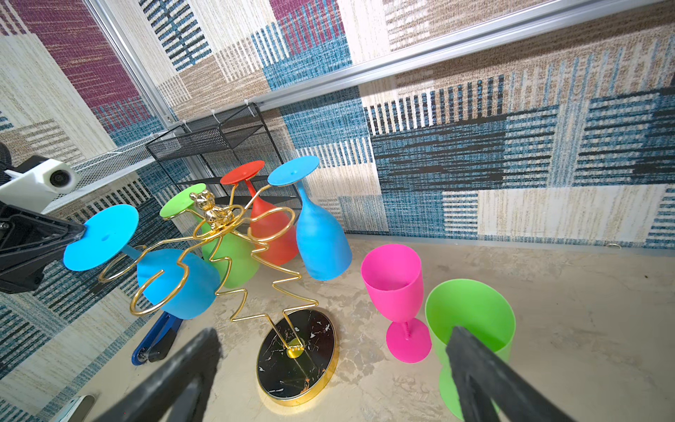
Operator: For the next grasp on the pink goblet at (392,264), shift left or shift right?
Robot: Right.
Operator: What's the distance from my viewpoint to the pink goblet?
Robot: 37.2 cm.
